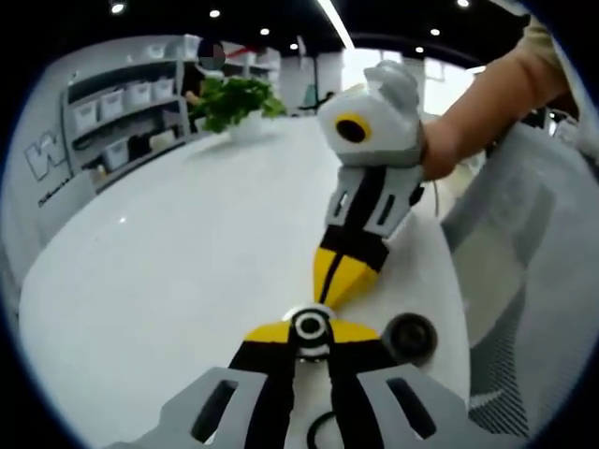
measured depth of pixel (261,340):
8.4 centimetres
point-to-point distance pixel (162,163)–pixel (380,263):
93.1 centimetres
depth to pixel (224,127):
64.1 centimetres
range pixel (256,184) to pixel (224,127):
47.3 centimetres
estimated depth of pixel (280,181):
36.0 centimetres
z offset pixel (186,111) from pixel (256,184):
128.4 centimetres
